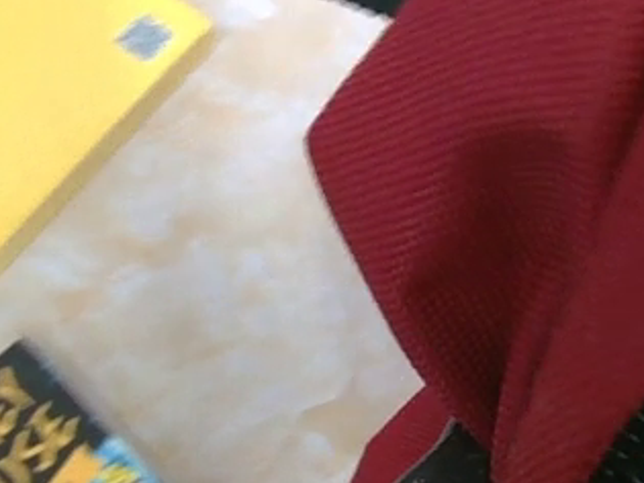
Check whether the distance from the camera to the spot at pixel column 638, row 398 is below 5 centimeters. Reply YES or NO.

NO

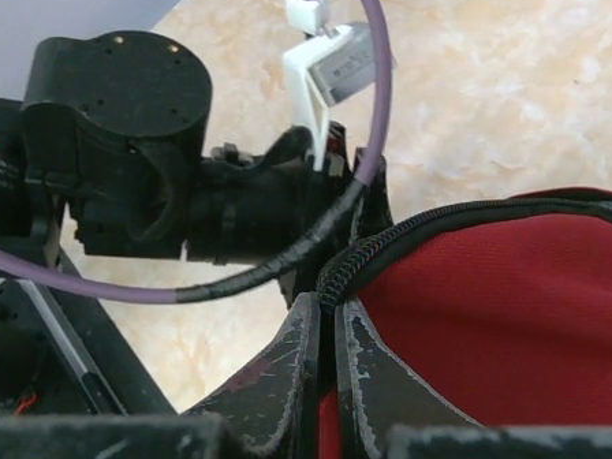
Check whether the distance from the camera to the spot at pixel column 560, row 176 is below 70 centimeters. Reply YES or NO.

YES

